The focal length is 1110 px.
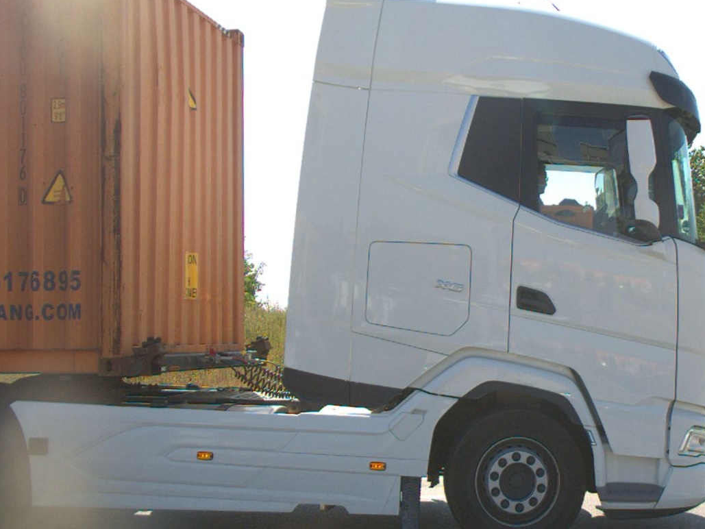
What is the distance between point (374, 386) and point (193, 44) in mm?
3984

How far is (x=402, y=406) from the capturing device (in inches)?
311

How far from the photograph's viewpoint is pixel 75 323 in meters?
7.97

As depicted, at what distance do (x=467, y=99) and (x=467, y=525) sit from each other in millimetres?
2782

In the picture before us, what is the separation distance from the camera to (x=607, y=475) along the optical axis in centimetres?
750

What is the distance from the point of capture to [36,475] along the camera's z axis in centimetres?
792

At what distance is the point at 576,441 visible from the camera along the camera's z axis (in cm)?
740

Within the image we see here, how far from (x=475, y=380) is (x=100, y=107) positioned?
11.0 feet

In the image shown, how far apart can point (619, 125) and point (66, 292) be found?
403 cm

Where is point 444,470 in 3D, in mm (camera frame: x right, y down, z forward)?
(629, 1334, 7466)

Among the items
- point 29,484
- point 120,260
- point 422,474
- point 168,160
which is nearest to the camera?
point 422,474

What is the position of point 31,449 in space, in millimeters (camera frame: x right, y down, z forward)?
(-2225, 1236, 7922)

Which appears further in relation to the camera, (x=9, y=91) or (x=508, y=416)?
(x=9, y=91)

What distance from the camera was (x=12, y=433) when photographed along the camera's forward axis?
7.94m

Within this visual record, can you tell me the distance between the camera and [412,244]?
7640mm

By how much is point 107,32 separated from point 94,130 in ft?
2.62

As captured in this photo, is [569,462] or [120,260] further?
[120,260]

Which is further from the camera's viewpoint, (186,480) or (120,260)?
(120,260)

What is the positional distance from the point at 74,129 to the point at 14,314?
4.29 ft

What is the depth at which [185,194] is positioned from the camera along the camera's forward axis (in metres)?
9.91

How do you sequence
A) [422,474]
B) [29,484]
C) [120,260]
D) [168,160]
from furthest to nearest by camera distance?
[168,160], [120,260], [29,484], [422,474]

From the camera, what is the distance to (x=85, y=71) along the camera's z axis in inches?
325

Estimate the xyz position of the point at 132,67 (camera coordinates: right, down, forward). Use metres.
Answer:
(-1.70, -1.46, 8.94)
